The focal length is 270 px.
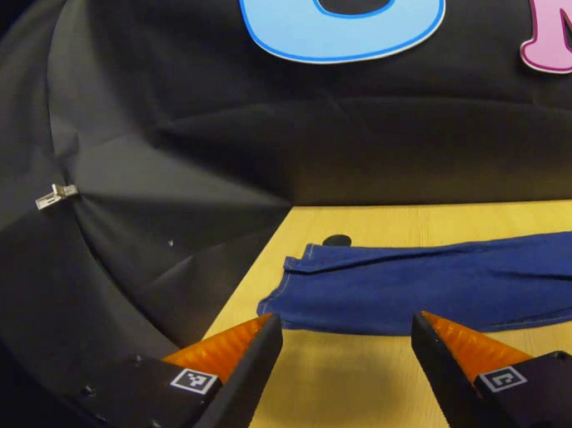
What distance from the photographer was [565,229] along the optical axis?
0.935 ft

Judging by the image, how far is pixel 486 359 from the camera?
2.84 inches

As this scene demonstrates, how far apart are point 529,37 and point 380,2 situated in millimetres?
217

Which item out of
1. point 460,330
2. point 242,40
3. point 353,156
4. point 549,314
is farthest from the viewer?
point 353,156

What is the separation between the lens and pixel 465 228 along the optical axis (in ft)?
1.30

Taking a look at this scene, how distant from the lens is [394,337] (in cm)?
27.3

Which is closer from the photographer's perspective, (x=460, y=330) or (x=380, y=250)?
(x=460, y=330)

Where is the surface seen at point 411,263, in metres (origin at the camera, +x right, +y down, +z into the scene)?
(0.190, 0.091, 0.370)

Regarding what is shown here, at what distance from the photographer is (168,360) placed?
95 millimetres

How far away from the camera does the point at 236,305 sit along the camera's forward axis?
0.40 meters

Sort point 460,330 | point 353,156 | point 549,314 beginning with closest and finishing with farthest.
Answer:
1. point 460,330
2. point 549,314
3. point 353,156

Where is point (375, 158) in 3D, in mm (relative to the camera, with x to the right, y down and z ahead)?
(148, -107, 421)

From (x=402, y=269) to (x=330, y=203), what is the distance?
0.23 m

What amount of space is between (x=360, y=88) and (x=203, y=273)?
55.7 cm

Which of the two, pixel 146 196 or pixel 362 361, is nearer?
pixel 362 361

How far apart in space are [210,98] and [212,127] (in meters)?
0.06

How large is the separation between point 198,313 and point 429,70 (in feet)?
2.38

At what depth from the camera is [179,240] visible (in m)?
0.59

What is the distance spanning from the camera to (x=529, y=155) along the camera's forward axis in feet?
0.98

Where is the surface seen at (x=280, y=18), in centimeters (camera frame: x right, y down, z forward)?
(-2.8, -29.8, 27.2)

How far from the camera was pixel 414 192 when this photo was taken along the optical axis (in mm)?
459

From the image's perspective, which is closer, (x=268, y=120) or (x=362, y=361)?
(x=362, y=361)

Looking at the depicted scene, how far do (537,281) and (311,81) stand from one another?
47.4 cm
